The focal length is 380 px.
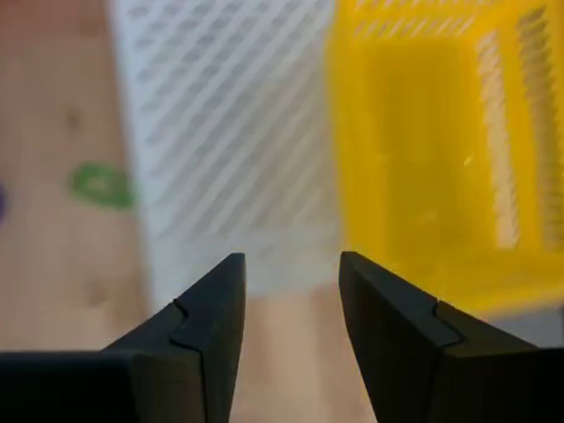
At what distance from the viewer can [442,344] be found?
6.2cm

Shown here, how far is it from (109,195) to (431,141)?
29.0cm

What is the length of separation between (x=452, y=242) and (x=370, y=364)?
306 millimetres

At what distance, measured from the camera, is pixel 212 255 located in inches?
13.24

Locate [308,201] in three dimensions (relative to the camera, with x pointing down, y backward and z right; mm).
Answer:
(-9, -356, 24)

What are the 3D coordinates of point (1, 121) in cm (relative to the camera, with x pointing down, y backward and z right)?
(-7.3, -29.6, -22.6)

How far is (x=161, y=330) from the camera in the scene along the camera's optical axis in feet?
0.205

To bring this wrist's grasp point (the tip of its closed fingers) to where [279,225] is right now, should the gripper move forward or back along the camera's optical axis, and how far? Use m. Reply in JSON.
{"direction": "forward", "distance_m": 0.241}

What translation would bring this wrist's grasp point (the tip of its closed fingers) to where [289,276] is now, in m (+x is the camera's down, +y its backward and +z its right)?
(0.042, -0.244, 0.001)

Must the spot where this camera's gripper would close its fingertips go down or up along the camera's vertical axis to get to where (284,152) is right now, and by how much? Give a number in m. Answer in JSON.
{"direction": "up", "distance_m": 0.072}

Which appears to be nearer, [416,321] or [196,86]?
[416,321]

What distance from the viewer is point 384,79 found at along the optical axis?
349mm

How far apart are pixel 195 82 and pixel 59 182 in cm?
14.2

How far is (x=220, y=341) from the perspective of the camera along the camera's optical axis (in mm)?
69

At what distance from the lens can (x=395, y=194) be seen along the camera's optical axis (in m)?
0.352

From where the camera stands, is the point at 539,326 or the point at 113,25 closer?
the point at 113,25

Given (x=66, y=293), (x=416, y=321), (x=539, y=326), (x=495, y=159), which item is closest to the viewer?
(x=416, y=321)

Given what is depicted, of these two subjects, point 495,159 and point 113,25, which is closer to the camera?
point 113,25

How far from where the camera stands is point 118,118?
1.039 ft

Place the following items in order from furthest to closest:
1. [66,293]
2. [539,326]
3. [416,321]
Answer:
[539,326], [66,293], [416,321]

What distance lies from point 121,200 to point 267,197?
0.126 m

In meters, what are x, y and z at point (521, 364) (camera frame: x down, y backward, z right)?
(0.018, -0.046, 0.028)

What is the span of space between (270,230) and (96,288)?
157mm

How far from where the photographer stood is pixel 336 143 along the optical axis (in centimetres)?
35.9

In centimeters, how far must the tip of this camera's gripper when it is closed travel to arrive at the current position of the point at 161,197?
24.5

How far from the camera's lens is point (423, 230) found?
14.00 inches

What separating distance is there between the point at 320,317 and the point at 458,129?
0.218 m
